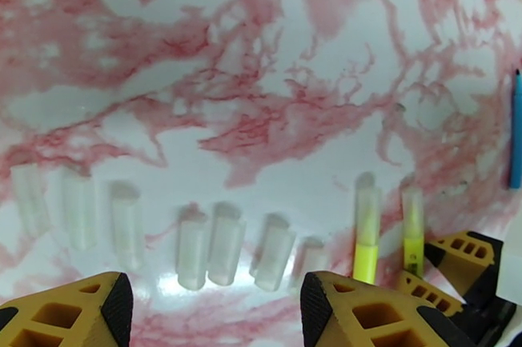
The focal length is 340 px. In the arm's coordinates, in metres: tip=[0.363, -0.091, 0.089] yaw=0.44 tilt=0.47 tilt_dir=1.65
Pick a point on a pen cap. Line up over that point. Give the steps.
Pen cap: at (194, 242)
Spot straight below the gripper: (192, 209)
Offset right in the image ≈ 0.001 m
Offset up in the image ≈ -0.019 m
Image right, in the arm's axes = (cos(yaw), sin(yaw)) = (cos(0.44), sin(0.44)) = (0.905, 0.426)
Image up, in the arm's axes = (-sin(yaw), cos(yaw)) = (-0.426, 0.905)
Move = offset right × image right + offset up × image up = 0.001 × (0.905, 0.426) + (-0.019) × (-0.426, 0.905) = (0.009, -0.017) m
Target = tip + move = (0.363, -0.091) + (0.009, -0.017) = (0.372, -0.108) m
Length of the move = √(0.009² + (-0.017)²) = 0.019 m
Already lined up (within 0.02 m)? 0.019 < 0.02, so yes
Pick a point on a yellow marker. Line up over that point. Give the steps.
Yellow marker: at (411, 195)
Spot straight below the gripper: (192, 209)
Offset right in the image ≈ 0.152 m
Offset up in the image ≈ -0.006 m, ignoring height (the point only appears above the landing spot because of the viewpoint)
Image right, in the arm's axes = (cos(yaw), sin(yaw)) = (cos(0.44), sin(0.44)) = (0.905, 0.426)
Image up, in the arm's axes = (-sin(yaw), cos(yaw)) = (-0.426, 0.905)
Move = offset right × image right + offset up × image up = 0.152 × (0.905, 0.426) + (-0.006) × (-0.426, 0.905) = (0.140, 0.059) m
Target = tip + move = (0.363, -0.091) + (0.140, 0.059) = (0.503, -0.032) m
Length of the move = √(0.140² + 0.059²) = 0.152 m
Already lined up (within 0.02 m)? 0.152 ≥ 0.02, so no
